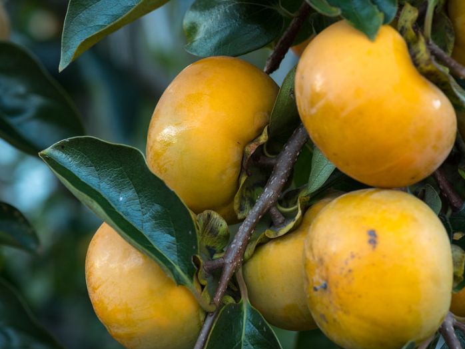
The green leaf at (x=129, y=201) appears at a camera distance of 48.4 centimeters.
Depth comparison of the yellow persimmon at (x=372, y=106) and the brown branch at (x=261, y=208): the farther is the brown branch.
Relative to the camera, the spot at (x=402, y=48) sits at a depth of 42.6 centimeters.
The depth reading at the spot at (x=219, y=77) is 50.4 centimeters.
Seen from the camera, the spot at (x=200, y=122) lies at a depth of 49.5 centimeters.
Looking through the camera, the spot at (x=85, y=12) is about 50.3 centimeters away.
